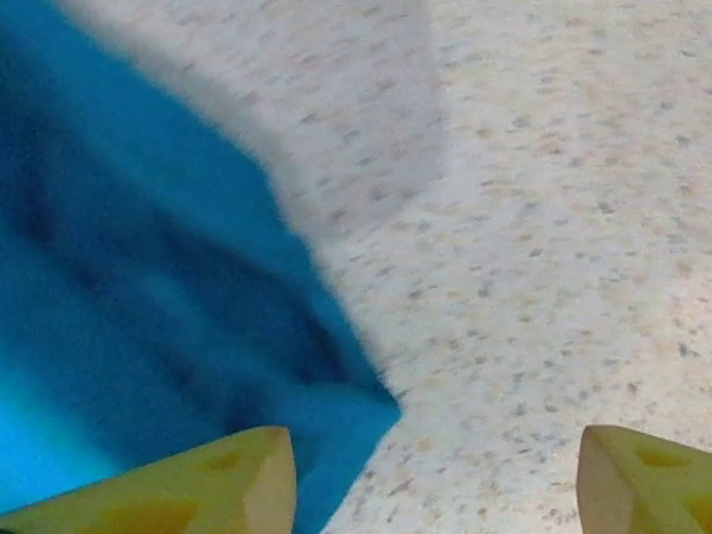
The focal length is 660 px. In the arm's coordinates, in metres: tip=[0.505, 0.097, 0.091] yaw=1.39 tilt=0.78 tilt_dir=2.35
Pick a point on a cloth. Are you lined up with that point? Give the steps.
Cloth: pixel (108, 305)
Going straight down, the gripper lands at: (285, 406)
Gap right in the image ≈ -0.039 m
Gap up in the image ≈ 0.023 m
Image right, in the arm's axes = (cos(yaw), sin(yaw)) = (cos(1.39), sin(1.39)) = (0.180, 0.984)
Image up, in the arm's axes = (-sin(yaw), cos(yaw)) = (-0.984, 0.180)
Move = gap right × image right + gap up × image up = -0.039 × (0.180, 0.984) + 0.023 × (-0.984, 0.180) = (-0.030, -0.034) m
New position = tip + move = (0.505, 0.097) + (-0.030, -0.034) = (0.475, 0.063) m
Length of the move = √((-0.030)² + (-0.034)²) = 0.045 m
Lined up (within 0.02 m)? 0.045 ≥ 0.02, so no
